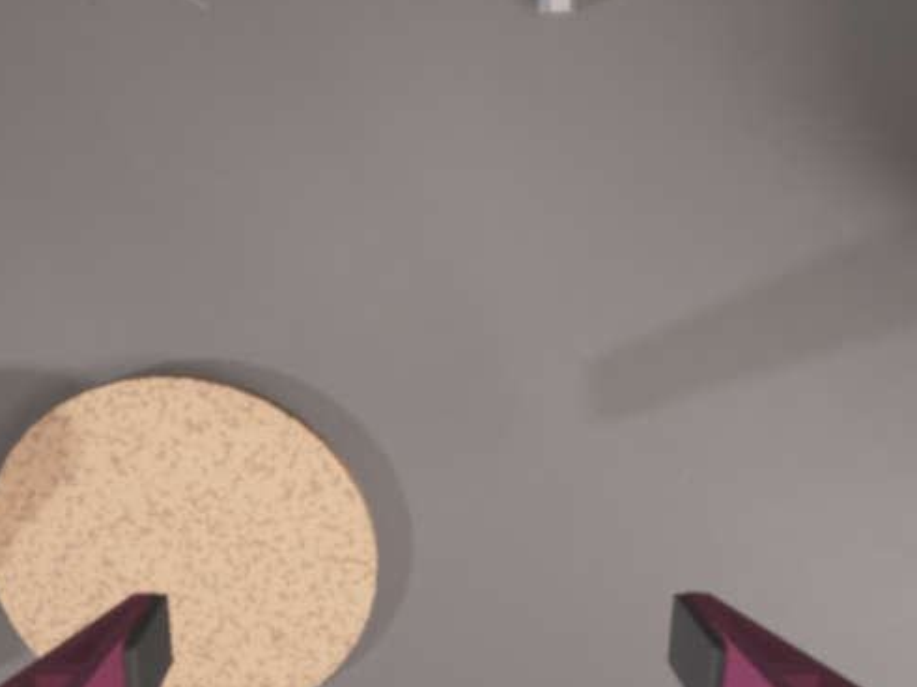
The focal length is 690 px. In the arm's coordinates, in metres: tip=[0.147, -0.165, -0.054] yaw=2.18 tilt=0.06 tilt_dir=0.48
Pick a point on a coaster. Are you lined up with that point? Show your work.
Coaster: at (189, 531)
Where the gripper would land: (416, 522)
Gap right in the image ≈ -0.054 m
Gap up in the image ≈ 0.000 m
Image right, in the arm's axes = (cos(yaw), sin(yaw)) = (cos(2.18), sin(2.18)) = (-0.572, 0.820)
Image up, in the arm's axes = (-sin(yaw), cos(yaw)) = (-0.820, -0.572)
Move = gap right × image right + gap up × image up = -0.054 × (-0.572, 0.820) + 0.000 × (-0.820, -0.572) = (0.031, -0.044) m
Target = tip + move = (0.147, -0.165) + (0.031, -0.044) = (0.178, -0.209) m
Length of the move = √(0.031² + (-0.044)²) = 0.054 m
Lined up (within 0.02 m)? 0.054 ≥ 0.02, so no
